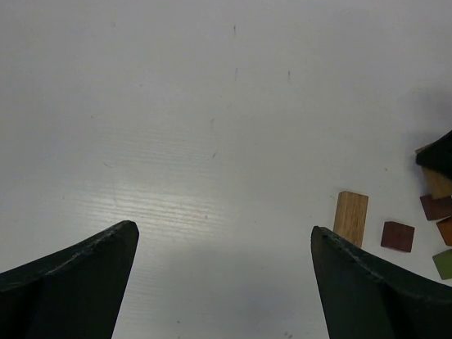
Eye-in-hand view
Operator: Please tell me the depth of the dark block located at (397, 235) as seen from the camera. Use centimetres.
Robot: 35.8 centimetres
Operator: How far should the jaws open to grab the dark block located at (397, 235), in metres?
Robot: 0.033 metres
